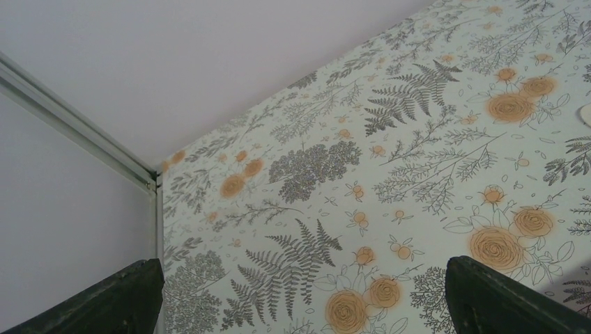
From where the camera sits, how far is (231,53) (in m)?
0.480

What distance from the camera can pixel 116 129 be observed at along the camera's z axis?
1.651ft

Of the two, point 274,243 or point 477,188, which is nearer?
point 477,188

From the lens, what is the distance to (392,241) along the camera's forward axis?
0.305 meters

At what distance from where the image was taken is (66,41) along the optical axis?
0.401m

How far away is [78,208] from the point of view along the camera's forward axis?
404mm

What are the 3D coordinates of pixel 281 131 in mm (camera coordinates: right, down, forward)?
(-23, -53, 471)

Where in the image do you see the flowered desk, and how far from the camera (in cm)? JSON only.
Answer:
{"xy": [418, 139], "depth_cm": 36.4}

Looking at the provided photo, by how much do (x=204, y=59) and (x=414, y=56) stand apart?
0.323 meters

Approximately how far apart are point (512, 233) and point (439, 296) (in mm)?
87

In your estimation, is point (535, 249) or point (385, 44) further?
point (385, 44)

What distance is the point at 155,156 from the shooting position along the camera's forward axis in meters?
0.560

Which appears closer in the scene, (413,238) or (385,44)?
(413,238)

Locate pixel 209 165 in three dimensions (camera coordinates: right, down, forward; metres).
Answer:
(-0.142, 0.000, 0.491)

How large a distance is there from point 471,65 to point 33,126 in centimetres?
59.7

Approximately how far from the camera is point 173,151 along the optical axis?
565 mm

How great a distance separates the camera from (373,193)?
345mm

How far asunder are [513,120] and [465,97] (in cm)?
6.4
